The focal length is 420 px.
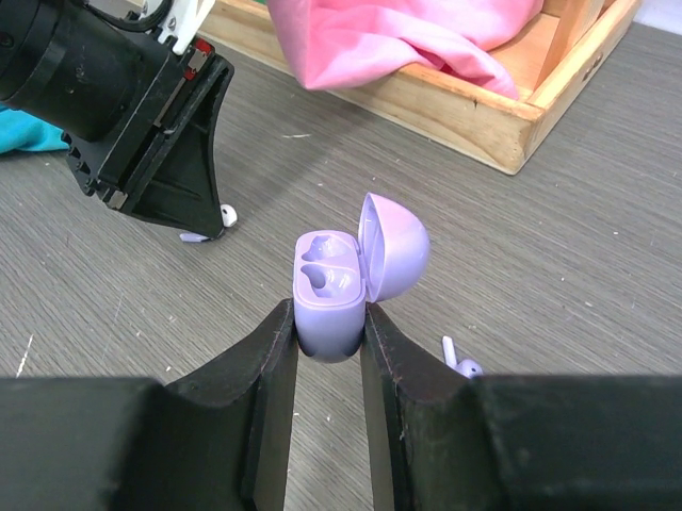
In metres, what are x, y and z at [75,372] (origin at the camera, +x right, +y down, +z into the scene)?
(-0.163, 0.070, 0.260)

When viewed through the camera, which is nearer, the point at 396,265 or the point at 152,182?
the point at 396,265

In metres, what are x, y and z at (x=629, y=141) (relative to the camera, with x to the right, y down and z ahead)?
(0.237, -0.096, 0.333)

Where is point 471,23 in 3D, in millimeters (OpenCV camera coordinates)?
(120, -209, 366)

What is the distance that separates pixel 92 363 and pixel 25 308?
74mm

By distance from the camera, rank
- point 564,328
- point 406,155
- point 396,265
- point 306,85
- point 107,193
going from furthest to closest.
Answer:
point 406,155 > point 306,85 > point 564,328 > point 107,193 > point 396,265

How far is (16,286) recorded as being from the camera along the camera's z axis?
0.30m

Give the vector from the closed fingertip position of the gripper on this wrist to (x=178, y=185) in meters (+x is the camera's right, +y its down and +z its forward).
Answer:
(-0.091, -0.062, 0.099)

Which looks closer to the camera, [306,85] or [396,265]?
[396,265]

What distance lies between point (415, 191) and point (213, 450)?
28.8 centimetres

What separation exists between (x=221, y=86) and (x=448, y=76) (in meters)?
0.17

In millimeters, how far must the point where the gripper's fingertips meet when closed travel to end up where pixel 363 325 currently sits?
31

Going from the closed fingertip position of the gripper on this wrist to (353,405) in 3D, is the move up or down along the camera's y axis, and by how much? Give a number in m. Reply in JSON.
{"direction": "down", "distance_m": 0.065}

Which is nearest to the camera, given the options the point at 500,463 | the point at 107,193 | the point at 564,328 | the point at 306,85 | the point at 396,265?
the point at 500,463

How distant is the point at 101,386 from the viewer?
0.03 meters

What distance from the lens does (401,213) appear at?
120 mm

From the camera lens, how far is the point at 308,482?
0.22 meters

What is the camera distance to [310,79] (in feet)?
0.99

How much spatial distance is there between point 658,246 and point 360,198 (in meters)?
0.21

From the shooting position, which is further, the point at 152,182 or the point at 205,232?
the point at 205,232

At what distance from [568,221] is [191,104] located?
259 millimetres

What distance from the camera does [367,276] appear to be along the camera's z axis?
123 millimetres

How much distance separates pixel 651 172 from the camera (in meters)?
0.31

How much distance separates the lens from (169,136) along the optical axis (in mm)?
215

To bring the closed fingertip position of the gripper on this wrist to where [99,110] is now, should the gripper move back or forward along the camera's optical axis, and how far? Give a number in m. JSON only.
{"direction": "forward", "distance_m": 0.046}

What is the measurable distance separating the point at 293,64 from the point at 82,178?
15.7 cm

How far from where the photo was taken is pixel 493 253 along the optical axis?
0.29 metres
